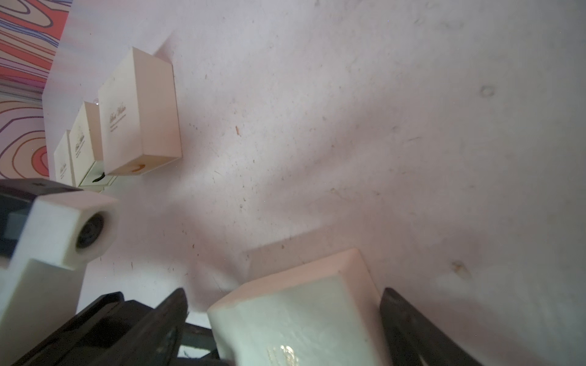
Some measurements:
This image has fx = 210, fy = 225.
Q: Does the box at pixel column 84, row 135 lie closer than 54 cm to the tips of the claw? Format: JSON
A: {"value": true}
